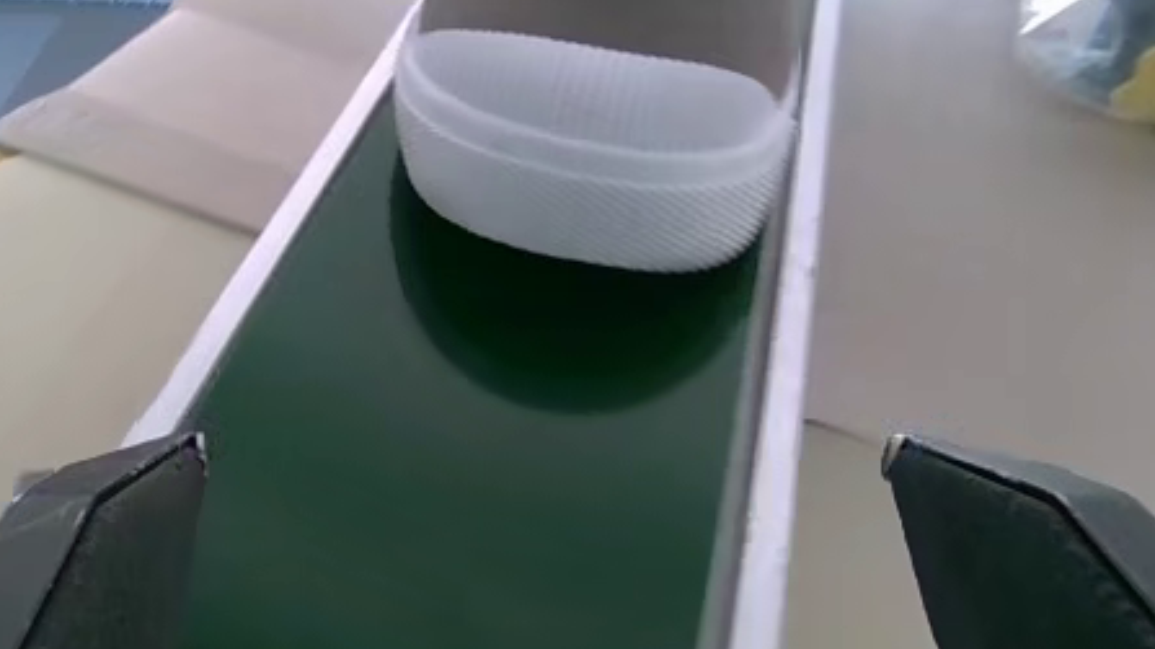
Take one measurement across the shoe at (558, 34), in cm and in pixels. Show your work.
Actual size ≈ 6.3 cm
Endpoints: (412, 34), (794, 34)
Apparent size = 794 - 412 = 382 px
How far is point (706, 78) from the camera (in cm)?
15.3
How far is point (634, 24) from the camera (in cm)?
15.3
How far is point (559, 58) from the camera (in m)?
0.151
